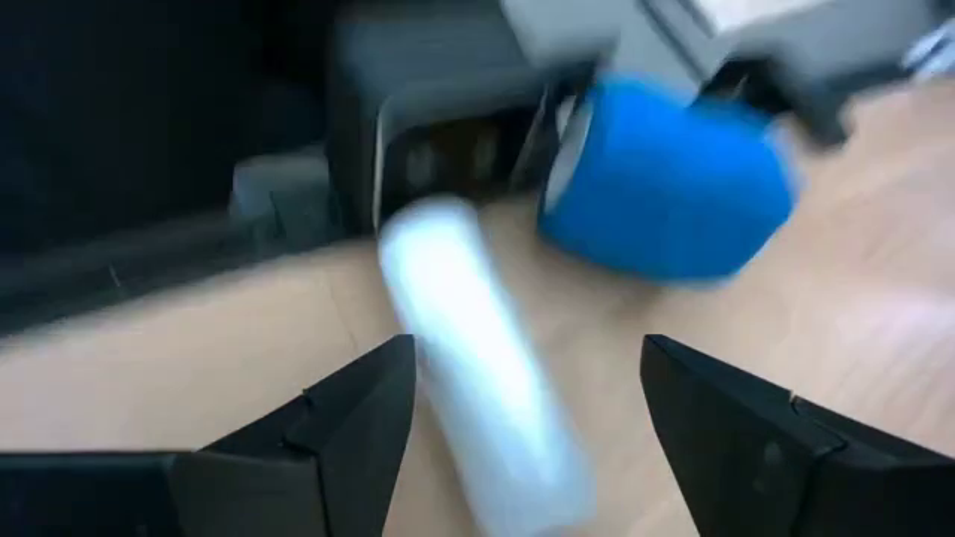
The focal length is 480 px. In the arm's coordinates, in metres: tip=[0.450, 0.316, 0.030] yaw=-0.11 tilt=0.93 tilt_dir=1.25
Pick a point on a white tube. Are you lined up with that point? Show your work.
White tube: pixel (475, 363)
Going straight down, the gripper lands at: (521, 357)
Offset right in the image ≈ -0.011 m
Offset up in the image ≈ -0.001 m
Image right, in the arm's axes = (cos(yaw), sin(yaw)) = (cos(-0.11), sin(-0.11)) = (0.994, -0.110)
Image up, in the arm's axes = (-sin(yaw), cos(yaw)) = (0.110, 0.994)
Move = offset right * image right + offset up * image up = -0.011 * (0.994, -0.110) + (-0.001) * (0.110, 0.994) = (-0.011, 0.000) m
New position = tip + move = (0.450, 0.316) + (-0.011, 0.000) = (0.439, 0.316) m
Distance to move = sqrt((-0.011)^2 + 0.000^2) = 0.011 m
Lined up (within 0.02 m)? 0.011 < 0.02, so yes
